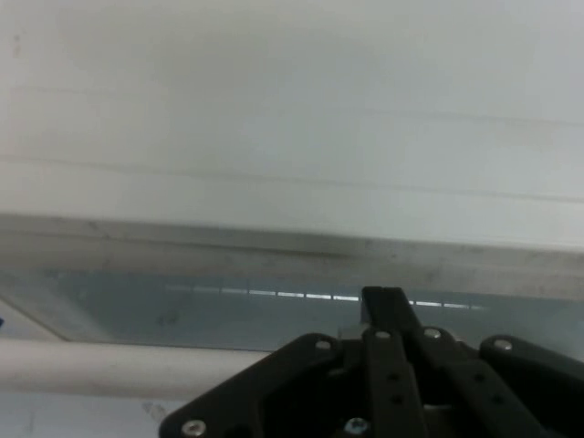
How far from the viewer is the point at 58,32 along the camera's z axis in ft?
0.756

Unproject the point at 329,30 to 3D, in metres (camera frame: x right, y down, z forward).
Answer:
(0.016, -0.080, 0.236)

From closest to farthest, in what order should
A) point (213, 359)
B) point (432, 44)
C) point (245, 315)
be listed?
point (213, 359), point (432, 44), point (245, 315)

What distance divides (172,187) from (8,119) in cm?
7.1

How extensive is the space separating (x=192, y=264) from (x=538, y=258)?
0.136 meters

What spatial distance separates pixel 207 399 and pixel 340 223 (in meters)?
0.105

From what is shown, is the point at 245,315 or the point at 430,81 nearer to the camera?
the point at 430,81

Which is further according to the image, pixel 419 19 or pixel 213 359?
pixel 419 19

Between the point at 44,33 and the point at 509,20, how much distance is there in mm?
196

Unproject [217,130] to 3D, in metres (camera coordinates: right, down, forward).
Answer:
(-0.029, -0.035, 0.217)

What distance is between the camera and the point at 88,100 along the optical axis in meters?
0.220

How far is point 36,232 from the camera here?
21.4cm

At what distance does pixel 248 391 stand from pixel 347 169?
116 millimetres

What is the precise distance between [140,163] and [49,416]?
330 mm

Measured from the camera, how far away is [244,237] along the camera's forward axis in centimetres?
20.8

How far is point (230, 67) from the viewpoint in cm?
22.7

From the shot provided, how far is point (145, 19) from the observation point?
23.4cm

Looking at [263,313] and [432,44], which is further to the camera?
[263,313]

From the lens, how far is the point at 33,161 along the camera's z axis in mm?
210

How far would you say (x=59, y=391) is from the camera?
0.652ft

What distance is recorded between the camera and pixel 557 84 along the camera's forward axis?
230mm

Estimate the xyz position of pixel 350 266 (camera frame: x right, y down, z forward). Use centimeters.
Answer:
(2.4, 2.0, 22.3)

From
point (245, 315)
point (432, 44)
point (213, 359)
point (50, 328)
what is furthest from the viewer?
point (245, 315)
